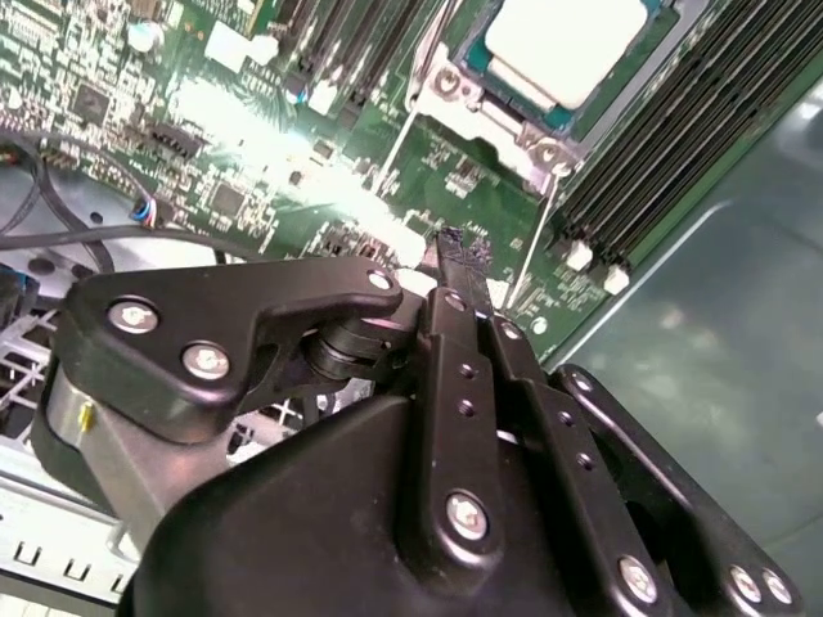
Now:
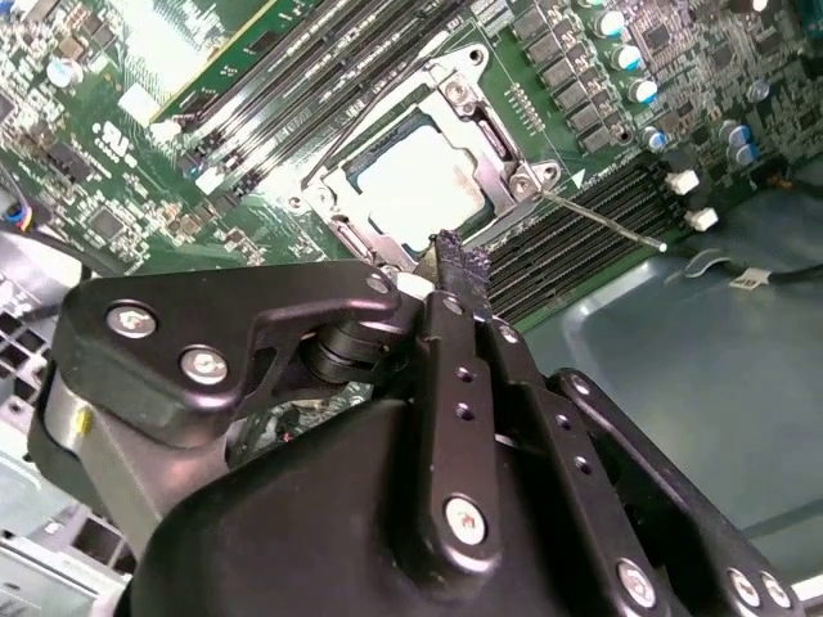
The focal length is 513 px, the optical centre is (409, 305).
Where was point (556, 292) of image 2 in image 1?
[758, 107]
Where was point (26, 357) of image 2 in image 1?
hidden
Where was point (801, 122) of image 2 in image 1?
out of view
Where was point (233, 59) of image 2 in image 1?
out of view
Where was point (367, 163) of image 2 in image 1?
[489, 18]
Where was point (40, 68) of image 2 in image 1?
[121, 44]
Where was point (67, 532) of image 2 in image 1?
hidden
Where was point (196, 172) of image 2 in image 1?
[305, 96]
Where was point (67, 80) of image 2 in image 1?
[150, 42]
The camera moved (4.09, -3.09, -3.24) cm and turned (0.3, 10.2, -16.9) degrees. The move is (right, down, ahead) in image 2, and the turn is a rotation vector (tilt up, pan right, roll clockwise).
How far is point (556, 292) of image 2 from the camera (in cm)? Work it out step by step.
Match in image 1: (758, 107)
Lens distortion: small
With the camera's turn undone = (758, 107) rotated by (-0.3, -10.2, 16.9) degrees = (674, 216)
Shift in x = 674 − 556 = 118 px
Pixels from centre = 674 − 409 = 265 px
Depth = (focal length × move right − pixels from centre × move ahead) / shift = (513 × 4.09 − 265 × (-3.24)) / 118 = (2098.17 − (-858.6)) / 118 = 2956.77 / 118 = 25.1 cm
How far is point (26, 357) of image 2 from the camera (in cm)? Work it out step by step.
Match in image 1: hidden, so can't triangulate
Estimated depth ≈ 25.1 cm
